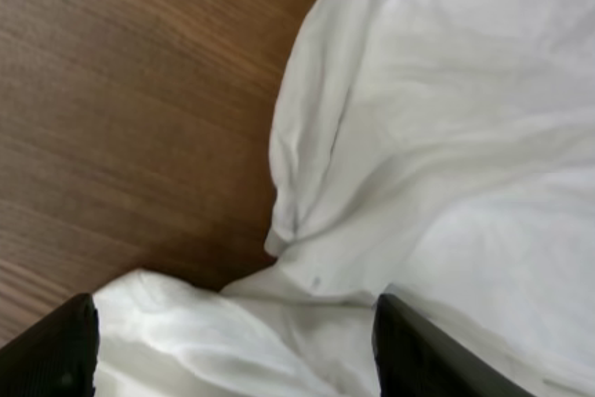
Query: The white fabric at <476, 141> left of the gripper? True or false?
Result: false
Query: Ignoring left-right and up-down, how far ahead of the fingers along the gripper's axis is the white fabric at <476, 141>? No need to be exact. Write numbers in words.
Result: fourteen centimetres
